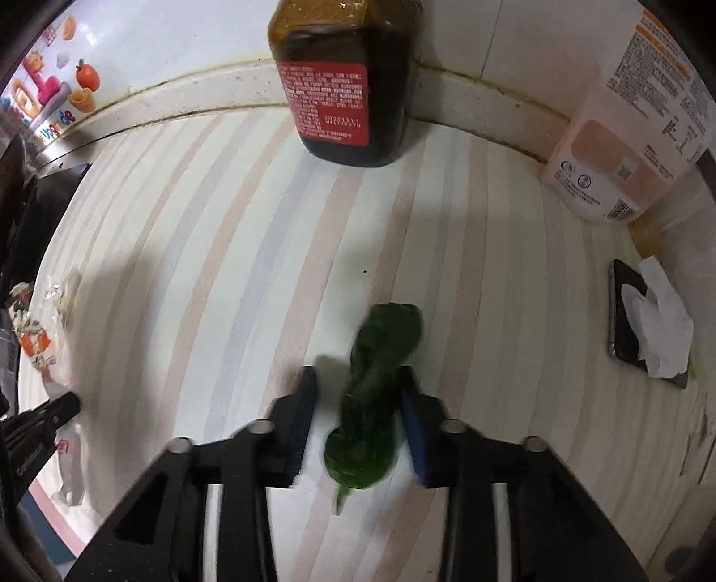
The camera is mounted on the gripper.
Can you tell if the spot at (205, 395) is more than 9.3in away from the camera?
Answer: no
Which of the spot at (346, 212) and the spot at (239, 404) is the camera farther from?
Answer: the spot at (346, 212)
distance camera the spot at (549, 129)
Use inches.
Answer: 5.8in
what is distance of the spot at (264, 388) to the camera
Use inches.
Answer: 5.0in
